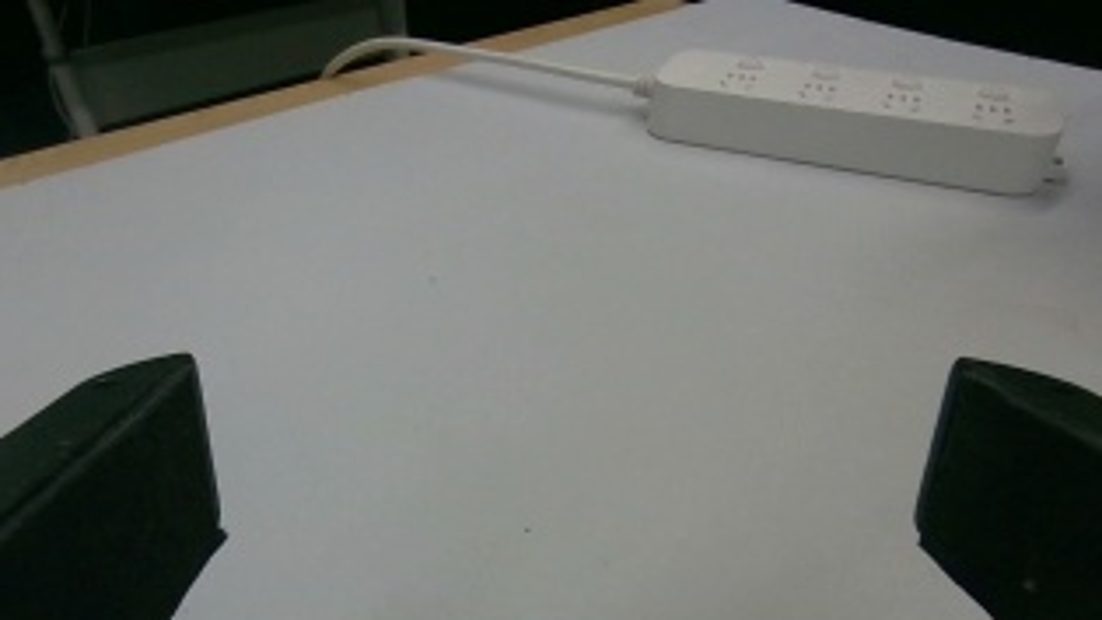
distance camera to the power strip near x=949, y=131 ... 14.5 inches.
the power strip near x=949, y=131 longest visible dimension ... 7.8 inches.
